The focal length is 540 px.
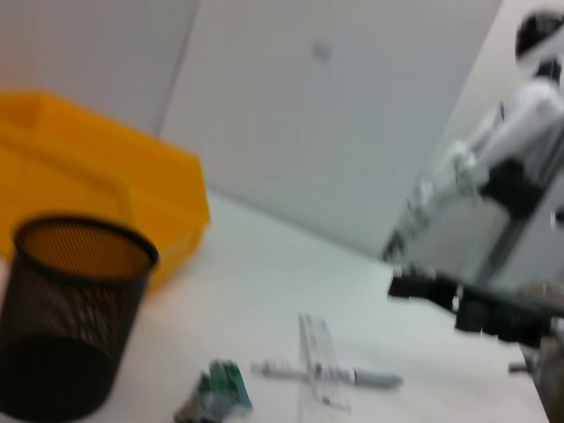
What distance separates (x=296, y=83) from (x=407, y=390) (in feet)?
1.546

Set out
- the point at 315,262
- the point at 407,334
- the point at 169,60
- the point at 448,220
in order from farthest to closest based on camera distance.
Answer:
the point at 448,220 > the point at 169,60 > the point at 315,262 > the point at 407,334

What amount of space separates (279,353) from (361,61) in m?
0.461

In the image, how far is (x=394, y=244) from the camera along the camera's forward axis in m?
2.101

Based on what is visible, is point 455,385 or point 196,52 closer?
point 455,385

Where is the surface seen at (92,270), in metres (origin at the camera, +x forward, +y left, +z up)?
(0.368, 0.125, -0.039)

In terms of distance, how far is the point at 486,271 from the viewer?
1.992 meters

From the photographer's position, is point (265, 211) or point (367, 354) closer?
point (367, 354)

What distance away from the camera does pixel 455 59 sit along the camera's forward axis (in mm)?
735

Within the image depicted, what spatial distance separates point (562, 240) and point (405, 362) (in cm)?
157.9

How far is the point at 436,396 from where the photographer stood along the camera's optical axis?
50.2cm

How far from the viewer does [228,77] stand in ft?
2.654

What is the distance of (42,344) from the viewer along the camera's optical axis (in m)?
0.299

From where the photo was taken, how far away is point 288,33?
0.775 metres

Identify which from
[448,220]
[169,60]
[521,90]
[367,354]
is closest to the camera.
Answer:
[367,354]

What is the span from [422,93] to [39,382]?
0.620 metres

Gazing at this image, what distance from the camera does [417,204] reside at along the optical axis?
2021 millimetres

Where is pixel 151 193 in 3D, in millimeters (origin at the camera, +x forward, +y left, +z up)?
(545, 127, 21)

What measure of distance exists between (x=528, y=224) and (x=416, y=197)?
39.3 centimetres

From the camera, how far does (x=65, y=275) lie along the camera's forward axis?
0.285 meters

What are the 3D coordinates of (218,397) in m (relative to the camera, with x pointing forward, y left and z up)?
(0.363, 0.039, -0.124)

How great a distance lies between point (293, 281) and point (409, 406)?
0.680 ft
